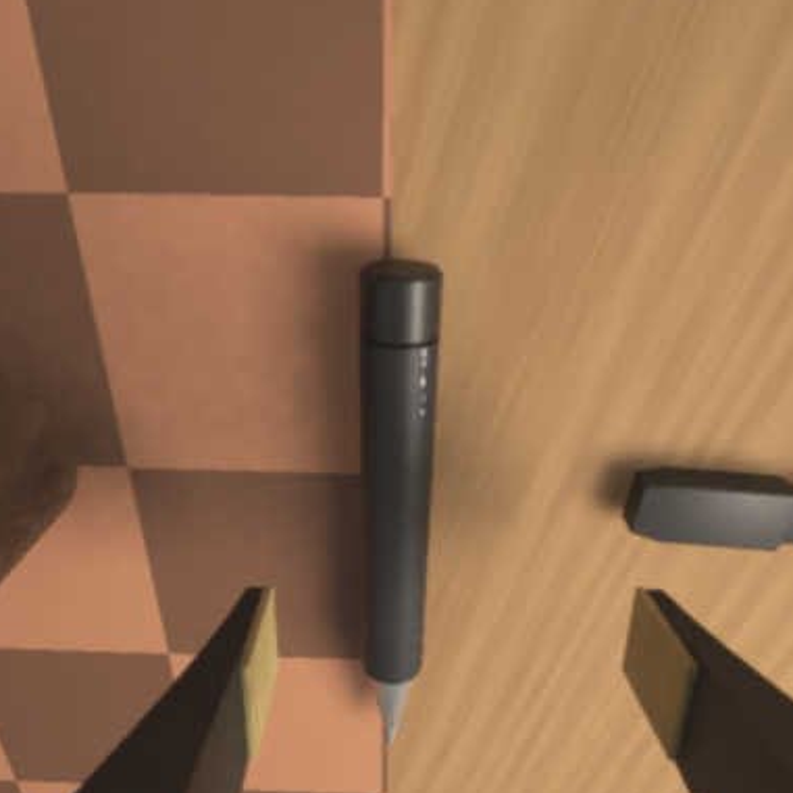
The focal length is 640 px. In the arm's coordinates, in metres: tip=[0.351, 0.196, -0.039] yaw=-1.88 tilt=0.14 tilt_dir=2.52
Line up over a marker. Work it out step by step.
Marker: pixel (396, 469)
Where the gripper would land: (446, 532)
Error right in the image ~ -0.011 m
Error up in the image ~ 0.024 m
Image right, in the arm's axes = (cos(yaw), sin(yaw)) = (cos(-1.88), sin(-1.88)) = (-0.304, -0.953)
Image up, in the arm's axes = (-sin(yaw), cos(yaw)) = (0.953, -0.304)
Move = error right * image right + error up * image up = -0.011 * (-0.304, -0.953) + 0.024 * (0.953, -0.304) = (0.026, 0.003) m
Goal = tip + move = (0.351, 0.196) + (0.026, 0.003) = (0.377, 0.199) m
Distance to move = sqrt(0.026**2 + 0.003**2) = 0.026 m
Lined up before moving (within 0.02 m)? 0.026 >= 0.02, so no
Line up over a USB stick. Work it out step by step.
USB stick: pixel (733, 508)
Where the gripper would land: (446, 532)
Error right in the image ~ 0.056 m
Error up in the image ~ 0.014 m
Image right, in the arm's axes = (cos(yaw), sin(yaw)) = (cos(-1.88), sin(-1.88)) = (-0.304, -0.953)
Image up, in the arm's axes = (-sin(yaw), cos(yaw)) = (0.953, -0.304)
Move = error right * image right + error up * image up = 0.056 * (-0.304, -0.953) + 0.014 * (0.953, -0.304) = (-0.004, -0.058) m
Goal = tip + move = (0.351, 0.196) + (-0.004, -0.058) = (0.347, 0.138) m
Distance to move = sqrt((-0.004)**2 + (-0.058)**2) = 0.058 m
Lined up before moving (within 0.02 m)? 0.058 >= 0.02, so no
